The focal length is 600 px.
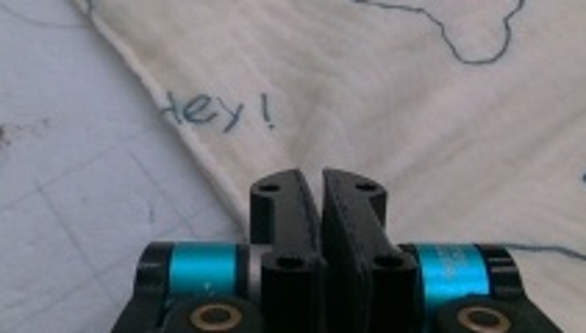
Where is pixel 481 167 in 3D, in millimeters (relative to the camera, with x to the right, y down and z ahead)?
(42, 0, 137)

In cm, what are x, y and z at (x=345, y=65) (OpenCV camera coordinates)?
(1.3, -2.5, 15.1)

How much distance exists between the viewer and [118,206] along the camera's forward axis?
123mm

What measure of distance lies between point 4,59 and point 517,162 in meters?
0.12

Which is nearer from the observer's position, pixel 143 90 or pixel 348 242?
pixel 348 242

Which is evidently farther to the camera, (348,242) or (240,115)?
(240,115)

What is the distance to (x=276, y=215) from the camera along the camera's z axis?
0.09 m

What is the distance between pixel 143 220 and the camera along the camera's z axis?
121mm

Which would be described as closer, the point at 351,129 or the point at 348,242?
the point at 348,242

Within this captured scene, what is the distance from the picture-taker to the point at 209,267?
81 millimetres

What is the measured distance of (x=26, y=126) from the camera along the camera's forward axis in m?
0.13

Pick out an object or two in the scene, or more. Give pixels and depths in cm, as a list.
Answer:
- cloth (501, 70): 15.5 cm

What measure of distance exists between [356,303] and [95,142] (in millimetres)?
78

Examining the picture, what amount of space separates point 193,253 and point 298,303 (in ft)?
0.05

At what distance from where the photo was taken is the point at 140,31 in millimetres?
152

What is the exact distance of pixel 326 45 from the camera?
15.5 centimetres

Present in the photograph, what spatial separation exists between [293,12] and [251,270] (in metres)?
0.10

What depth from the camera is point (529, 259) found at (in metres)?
0.12
